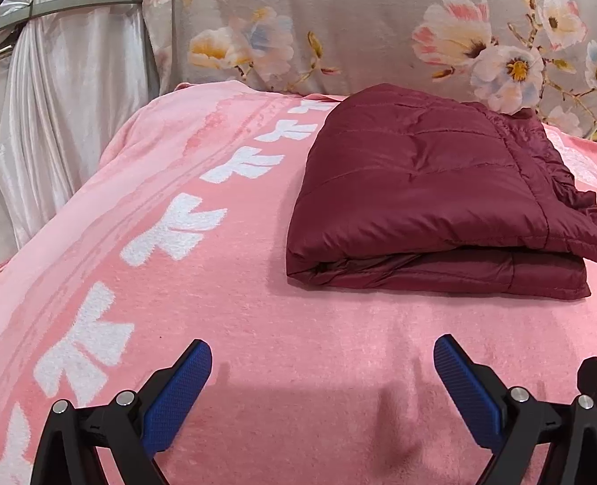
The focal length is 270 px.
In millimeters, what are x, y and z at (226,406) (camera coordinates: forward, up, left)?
(121, -85, 40)

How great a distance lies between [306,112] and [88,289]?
0.507 m

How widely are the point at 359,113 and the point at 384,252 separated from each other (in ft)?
0.499

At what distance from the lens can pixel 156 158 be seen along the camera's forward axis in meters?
0.449

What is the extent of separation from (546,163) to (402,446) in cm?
25.1

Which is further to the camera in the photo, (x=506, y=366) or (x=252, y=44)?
(x=252, y=44)

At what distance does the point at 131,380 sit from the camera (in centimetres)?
13.2

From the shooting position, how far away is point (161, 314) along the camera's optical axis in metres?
0.175

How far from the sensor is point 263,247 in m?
0.224

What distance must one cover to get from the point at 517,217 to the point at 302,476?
0.579 feet

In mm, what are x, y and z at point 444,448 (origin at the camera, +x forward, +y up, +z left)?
(88, -97, -67)

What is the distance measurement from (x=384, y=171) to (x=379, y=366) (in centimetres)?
11.9

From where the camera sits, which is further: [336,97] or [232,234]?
[336,97]

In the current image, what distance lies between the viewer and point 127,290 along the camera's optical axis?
199mm

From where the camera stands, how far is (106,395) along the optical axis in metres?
0.122

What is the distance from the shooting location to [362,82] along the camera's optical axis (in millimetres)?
559

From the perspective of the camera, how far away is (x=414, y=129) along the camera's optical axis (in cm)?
20.5

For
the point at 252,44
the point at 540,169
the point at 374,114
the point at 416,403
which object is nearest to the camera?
the point at 416,403

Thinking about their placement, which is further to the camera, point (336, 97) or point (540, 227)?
point (336, 97)

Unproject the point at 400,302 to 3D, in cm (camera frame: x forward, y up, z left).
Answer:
(16.3, -3.8, -6.5)

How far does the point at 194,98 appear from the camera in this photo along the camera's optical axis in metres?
0.528

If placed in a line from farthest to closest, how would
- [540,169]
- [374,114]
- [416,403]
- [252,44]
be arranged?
1. [252,44]
2. [374,114]
3. [540,169]
4. [416,403]

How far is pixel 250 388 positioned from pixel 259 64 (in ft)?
2.323
